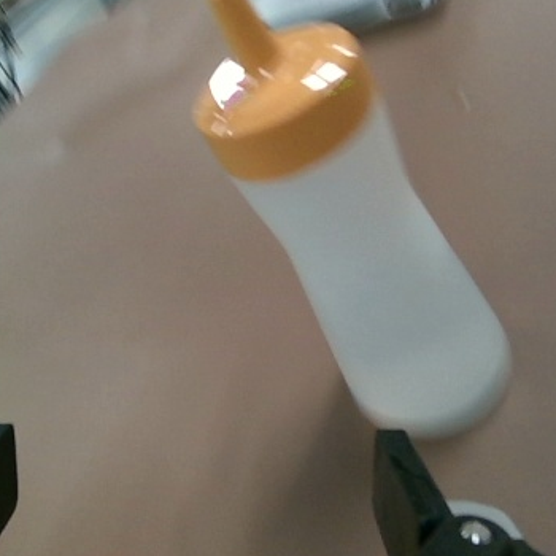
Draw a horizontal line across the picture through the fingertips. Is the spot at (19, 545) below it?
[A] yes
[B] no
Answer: A
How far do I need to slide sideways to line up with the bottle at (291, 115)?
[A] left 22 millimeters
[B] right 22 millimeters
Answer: B
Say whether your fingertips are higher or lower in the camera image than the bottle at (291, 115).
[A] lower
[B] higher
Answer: A
